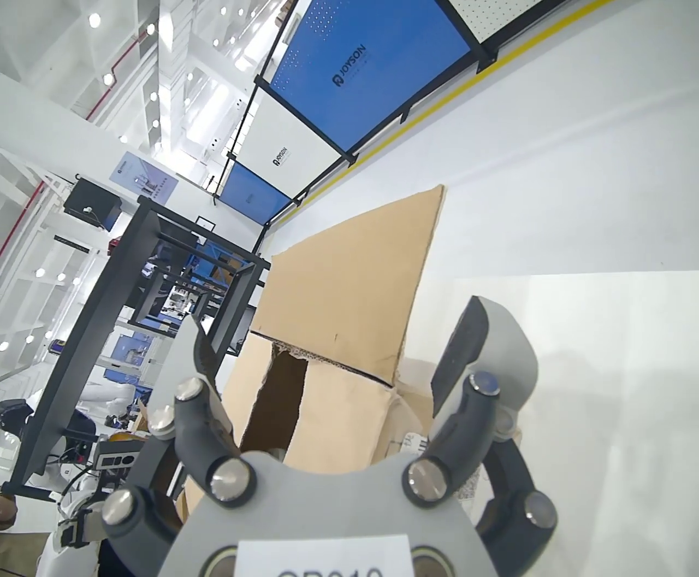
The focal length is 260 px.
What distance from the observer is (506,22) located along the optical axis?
1.35 m

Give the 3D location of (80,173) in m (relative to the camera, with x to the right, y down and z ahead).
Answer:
(-2.568, -1.151, 2.444)

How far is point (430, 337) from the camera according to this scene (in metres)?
0.32

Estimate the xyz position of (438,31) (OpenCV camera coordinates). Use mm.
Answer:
(629, -1635, 1535)

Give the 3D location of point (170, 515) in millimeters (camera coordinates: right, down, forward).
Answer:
(-42, 57, 63)

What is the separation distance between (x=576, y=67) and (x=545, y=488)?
1684 mm

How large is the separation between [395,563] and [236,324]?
80.6 cm

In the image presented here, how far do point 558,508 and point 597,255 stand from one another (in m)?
0.86

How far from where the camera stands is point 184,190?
293.3cm

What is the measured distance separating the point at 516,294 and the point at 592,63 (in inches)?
59.33

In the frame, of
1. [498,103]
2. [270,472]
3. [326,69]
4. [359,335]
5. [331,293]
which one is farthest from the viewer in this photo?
[326,69]

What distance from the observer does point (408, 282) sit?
142 millimetres

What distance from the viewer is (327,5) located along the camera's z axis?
5.179 ft

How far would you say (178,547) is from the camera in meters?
0.05

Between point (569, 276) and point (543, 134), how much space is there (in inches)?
49.29

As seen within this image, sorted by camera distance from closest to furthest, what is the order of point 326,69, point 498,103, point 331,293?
point 331,293, point 498,103, point 326,69

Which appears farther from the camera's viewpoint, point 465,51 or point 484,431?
point 465,51

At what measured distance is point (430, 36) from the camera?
1577mm

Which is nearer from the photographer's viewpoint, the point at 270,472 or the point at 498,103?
the point at 270,472

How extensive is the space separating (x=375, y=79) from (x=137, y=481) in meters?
2.55

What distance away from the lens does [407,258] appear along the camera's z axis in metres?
0.15

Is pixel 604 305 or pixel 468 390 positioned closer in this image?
pixel 468 390

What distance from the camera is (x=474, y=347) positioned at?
0.267ft
